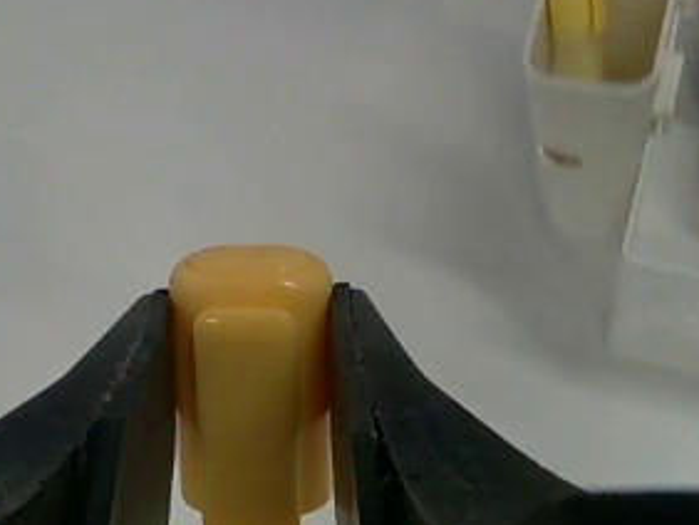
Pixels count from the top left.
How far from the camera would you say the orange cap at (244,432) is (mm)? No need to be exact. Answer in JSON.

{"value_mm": 137}

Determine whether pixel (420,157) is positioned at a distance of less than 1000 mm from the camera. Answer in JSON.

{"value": true}

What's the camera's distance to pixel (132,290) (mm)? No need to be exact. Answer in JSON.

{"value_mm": 481}

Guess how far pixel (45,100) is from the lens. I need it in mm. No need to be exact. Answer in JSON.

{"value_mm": 544}

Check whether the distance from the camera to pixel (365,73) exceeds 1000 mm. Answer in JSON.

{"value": false}

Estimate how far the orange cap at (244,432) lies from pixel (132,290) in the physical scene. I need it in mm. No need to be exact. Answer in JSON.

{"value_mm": 357}

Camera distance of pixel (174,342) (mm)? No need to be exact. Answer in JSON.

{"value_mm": 133}

